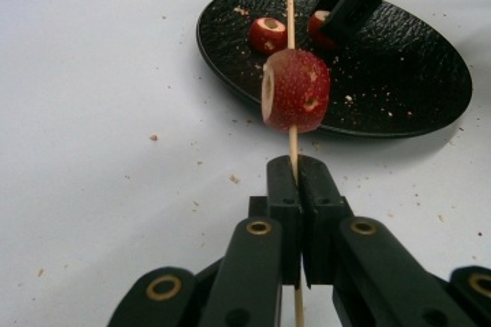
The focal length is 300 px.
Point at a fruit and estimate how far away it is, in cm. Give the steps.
Location: (296, 75)
Endpoints: (295, 49), (295, 126)
Apparent size = 126 - 49 = 77 px
Physical size ~ 2.2 cm
Depth = focal length * physical size / apparent size = 300 * 2.2 / 77 = 8.6 cm
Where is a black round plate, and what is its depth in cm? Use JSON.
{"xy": [400, 93], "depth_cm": 21.5}
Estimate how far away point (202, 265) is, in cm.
13.2
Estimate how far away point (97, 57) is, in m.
0.213
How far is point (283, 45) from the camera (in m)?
0.221
